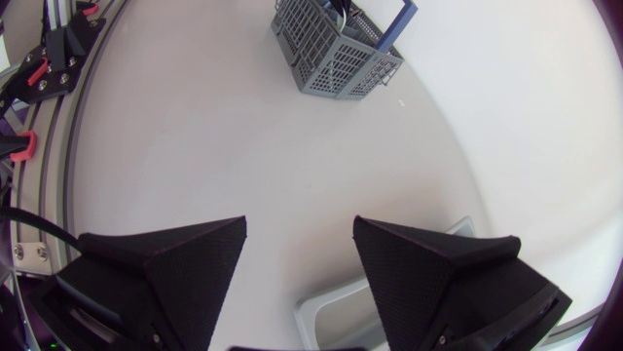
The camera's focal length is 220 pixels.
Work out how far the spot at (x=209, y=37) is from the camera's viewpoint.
Close to 30.1 cm.

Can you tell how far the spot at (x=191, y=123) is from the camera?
I'd say 22.7 cm.

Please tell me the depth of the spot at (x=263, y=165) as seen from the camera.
It's 24.6 cm away.

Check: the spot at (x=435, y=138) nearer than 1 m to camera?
yes

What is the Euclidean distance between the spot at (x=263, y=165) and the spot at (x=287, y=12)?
My estimate is 27.8 cm.

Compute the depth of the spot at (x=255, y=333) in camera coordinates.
It's 16.0 cm away.

